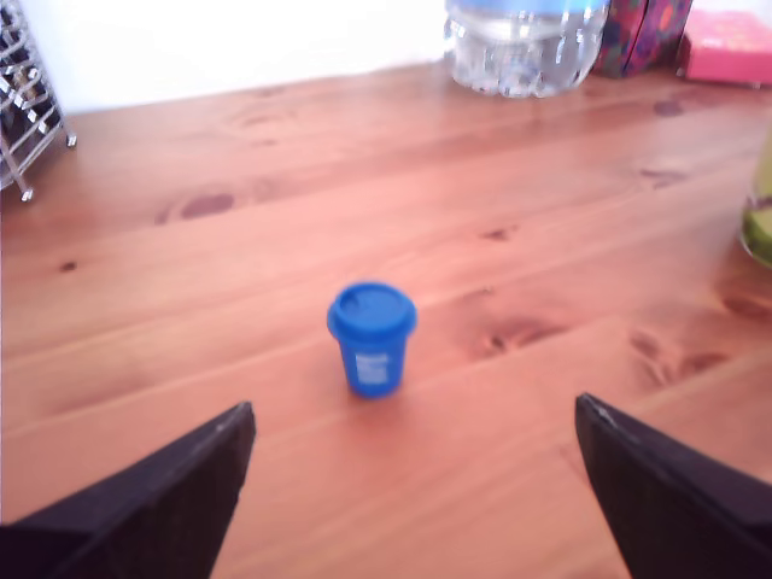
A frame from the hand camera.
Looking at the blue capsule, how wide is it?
31 millimetres
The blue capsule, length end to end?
48 millimetres
